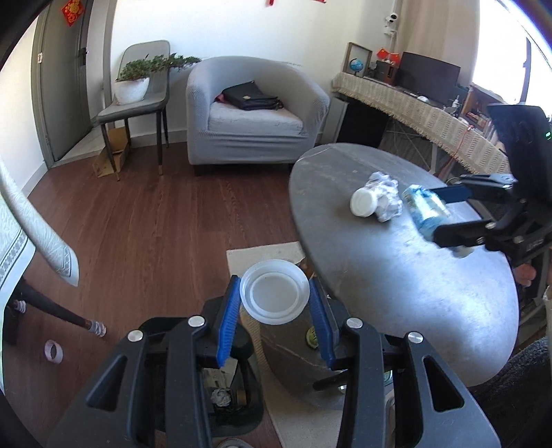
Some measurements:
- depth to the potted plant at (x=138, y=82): 0.75m
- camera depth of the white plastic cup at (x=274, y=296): 0.12m
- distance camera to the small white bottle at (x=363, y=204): 0.21m
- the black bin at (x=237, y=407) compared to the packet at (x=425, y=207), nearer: The packet
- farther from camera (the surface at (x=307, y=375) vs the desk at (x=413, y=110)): The desk at (x=413, y=110)
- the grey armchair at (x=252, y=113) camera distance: 0.96m
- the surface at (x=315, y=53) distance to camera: 1.17m
